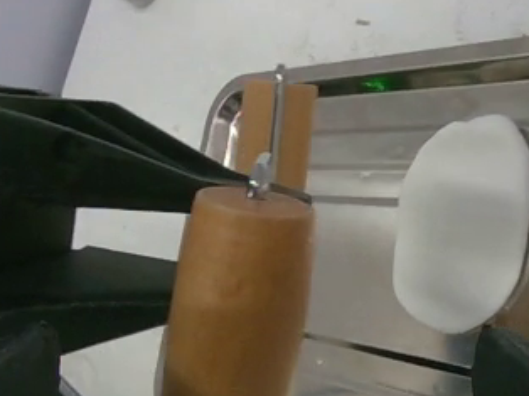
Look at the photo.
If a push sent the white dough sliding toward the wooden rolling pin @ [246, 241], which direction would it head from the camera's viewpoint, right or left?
left
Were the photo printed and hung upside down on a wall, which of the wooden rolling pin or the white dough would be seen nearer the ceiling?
the wooden rolling pin
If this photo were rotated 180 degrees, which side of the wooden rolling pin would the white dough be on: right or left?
left
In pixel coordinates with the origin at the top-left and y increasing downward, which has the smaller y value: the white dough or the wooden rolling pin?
the white dough
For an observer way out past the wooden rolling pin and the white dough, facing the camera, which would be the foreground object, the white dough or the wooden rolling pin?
the white dough
